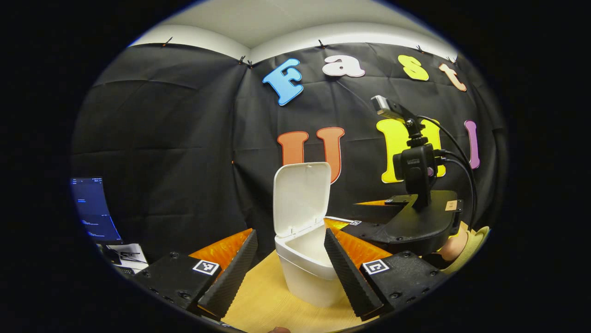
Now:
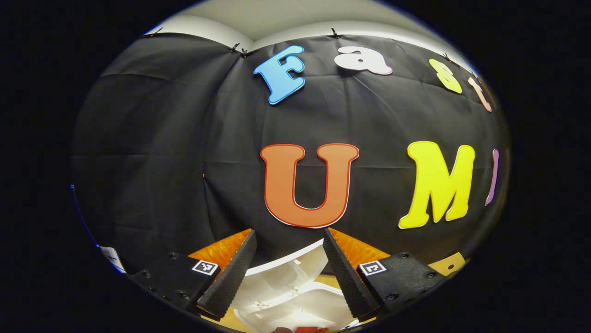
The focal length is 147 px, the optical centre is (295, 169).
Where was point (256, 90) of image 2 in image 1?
[267, 95]
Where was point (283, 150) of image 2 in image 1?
[293, 135]
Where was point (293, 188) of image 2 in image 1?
[303, 160]
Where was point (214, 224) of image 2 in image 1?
[241, 202]
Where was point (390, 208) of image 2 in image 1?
[372, 168]
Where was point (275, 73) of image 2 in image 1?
[280, 82]
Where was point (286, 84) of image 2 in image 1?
[290, 90]
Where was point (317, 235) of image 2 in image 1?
hidden
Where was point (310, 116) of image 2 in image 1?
[309, 111]
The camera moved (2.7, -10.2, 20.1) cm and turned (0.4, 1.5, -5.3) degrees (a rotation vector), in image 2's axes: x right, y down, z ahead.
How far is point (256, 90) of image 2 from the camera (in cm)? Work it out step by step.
Same point in image 1: (267, 95)
Lens distortion: too large to triangulate
Depth ≈ 50.2 cm
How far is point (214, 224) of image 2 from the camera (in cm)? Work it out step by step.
Same point in image 1: (241, 202)
Lens distortion: too large to triangulate
Depth ≈ 49.9 cm
